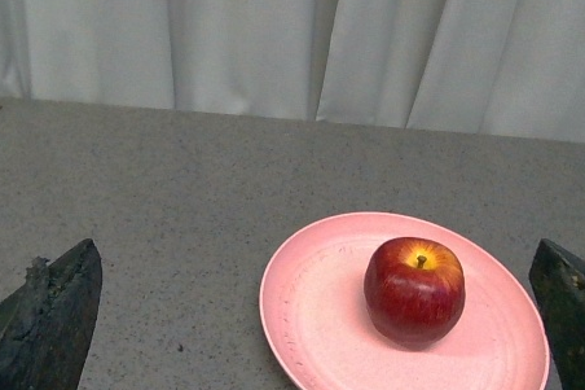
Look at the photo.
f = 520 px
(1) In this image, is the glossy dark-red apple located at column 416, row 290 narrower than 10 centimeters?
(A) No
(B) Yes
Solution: B
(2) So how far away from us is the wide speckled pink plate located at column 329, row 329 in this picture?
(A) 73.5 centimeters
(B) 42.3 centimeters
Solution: B
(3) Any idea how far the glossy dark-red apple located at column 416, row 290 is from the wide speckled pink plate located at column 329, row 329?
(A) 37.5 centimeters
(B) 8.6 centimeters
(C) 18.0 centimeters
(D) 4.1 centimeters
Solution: B
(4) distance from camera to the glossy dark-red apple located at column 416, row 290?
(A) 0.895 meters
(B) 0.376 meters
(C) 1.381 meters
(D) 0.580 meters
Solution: B
